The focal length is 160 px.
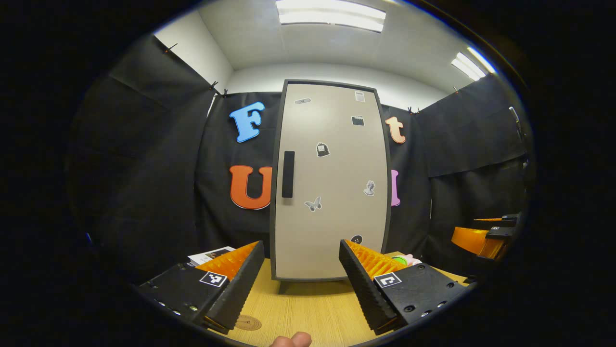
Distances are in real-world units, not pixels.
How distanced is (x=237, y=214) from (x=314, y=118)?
28.79 inches

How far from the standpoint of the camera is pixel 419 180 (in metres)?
0.975

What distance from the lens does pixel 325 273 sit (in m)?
0.408

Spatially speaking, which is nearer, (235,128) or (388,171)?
(388,171)

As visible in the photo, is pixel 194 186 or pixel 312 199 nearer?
pixel 312 199

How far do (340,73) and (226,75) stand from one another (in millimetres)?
1476

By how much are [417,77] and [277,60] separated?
6.992 feet

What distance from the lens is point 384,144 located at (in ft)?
1.585

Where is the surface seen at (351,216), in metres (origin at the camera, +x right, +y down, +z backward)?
(0.137, 0.147, -0.444)

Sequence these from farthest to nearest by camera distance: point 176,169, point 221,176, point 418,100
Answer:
point 418,100
point 221,176
point 176,169

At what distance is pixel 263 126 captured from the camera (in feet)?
3.247

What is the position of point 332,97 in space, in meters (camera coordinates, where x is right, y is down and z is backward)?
(0.099, -0.330, -0.511)

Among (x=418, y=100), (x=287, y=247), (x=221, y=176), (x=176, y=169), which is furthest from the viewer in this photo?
(x=418, y=100)

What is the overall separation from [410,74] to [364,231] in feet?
8.489

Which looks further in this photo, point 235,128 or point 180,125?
point 235,128

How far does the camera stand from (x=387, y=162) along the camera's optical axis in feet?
1.553

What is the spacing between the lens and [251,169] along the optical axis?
0.898 metres

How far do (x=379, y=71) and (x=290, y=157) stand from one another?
7.209 ft

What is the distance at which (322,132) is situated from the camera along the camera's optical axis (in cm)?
48.2

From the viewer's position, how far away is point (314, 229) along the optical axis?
435 mm

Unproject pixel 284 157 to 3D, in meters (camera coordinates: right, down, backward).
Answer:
(-0.067, -0.058, -0.457)

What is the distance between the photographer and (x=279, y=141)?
0.471 m

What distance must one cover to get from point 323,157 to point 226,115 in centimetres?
93.7
